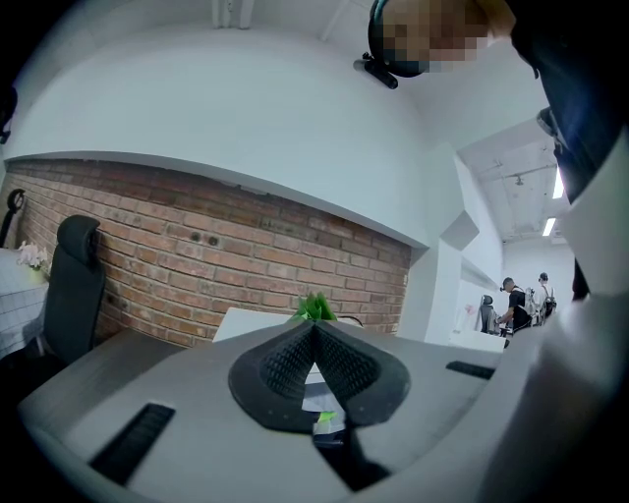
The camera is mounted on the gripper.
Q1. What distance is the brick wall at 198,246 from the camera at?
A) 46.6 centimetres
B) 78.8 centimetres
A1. A

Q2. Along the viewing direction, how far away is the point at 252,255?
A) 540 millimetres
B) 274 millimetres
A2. A

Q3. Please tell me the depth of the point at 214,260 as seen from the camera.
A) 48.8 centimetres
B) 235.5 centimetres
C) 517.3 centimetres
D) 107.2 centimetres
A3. A

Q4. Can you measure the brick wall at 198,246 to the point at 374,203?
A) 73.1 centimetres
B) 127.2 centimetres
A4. A

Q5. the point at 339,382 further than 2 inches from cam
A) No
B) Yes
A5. B

